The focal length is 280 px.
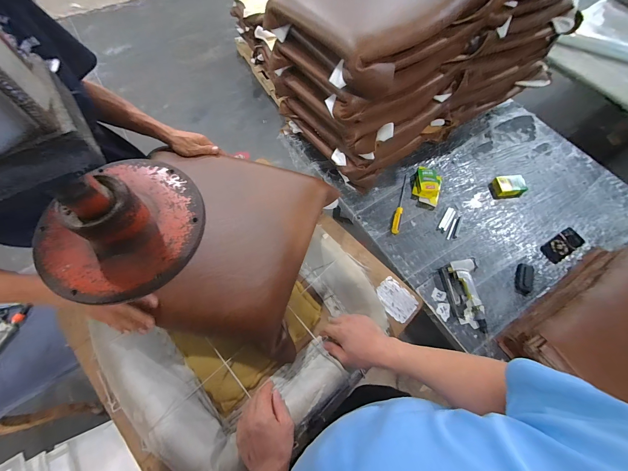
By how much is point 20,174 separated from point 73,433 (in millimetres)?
1722

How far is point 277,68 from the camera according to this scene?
0.946m

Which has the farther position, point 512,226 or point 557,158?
point 557,158

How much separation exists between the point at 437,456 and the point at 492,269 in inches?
37.78

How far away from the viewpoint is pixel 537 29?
958 mm

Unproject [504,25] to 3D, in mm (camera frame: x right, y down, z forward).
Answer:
(572, -632, 834)

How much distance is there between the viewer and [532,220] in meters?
1.100

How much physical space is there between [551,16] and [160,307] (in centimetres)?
148.6

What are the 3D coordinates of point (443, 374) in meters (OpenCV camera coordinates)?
(0.211, 0.226, 0.453)

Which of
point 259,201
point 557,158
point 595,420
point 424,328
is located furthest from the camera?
point 424,328

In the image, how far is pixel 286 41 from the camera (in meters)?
0.871

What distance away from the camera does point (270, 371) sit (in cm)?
61.8

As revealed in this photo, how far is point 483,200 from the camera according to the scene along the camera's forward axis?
1140 mm

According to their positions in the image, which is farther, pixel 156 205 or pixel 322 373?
pixel 322 373

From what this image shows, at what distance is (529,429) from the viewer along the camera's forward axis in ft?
0.761

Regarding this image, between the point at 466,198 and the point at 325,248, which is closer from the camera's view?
the point at 325,248

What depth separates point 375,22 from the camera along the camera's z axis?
1048 millimetres

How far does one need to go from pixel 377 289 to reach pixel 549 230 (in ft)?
2.871

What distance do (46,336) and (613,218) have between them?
212.2 centimetres

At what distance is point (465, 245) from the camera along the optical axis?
1.056 m

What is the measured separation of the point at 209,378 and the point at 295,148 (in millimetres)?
995

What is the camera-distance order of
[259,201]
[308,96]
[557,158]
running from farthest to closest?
[557,158] → [308,96] → [259,201]

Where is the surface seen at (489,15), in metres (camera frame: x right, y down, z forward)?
(0.499, -0.626, 0.789)
